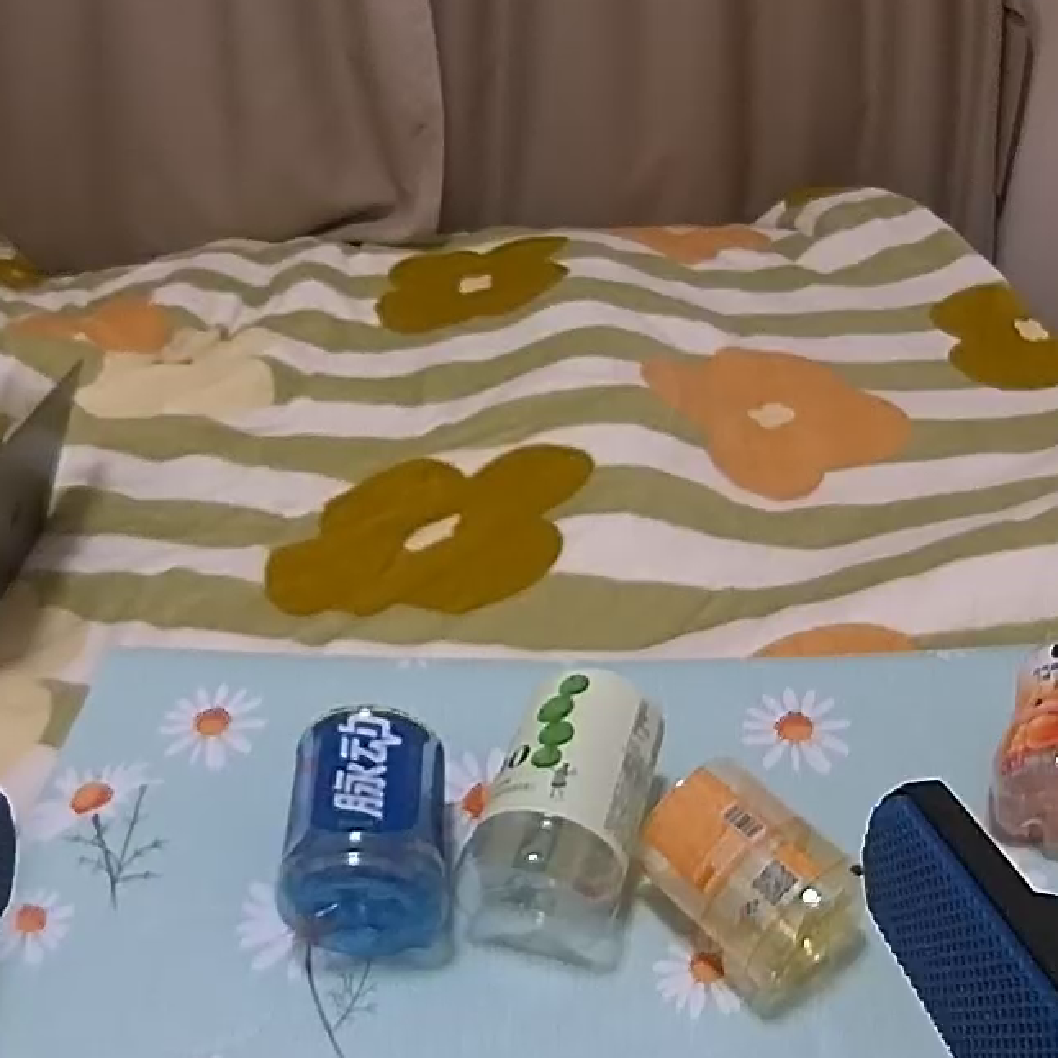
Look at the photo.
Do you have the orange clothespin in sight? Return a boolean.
false
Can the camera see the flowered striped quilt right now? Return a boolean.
true
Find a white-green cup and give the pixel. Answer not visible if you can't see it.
(562, 811)
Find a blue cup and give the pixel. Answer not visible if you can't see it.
(362, 832)
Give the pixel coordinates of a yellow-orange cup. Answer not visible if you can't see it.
(749, 881)
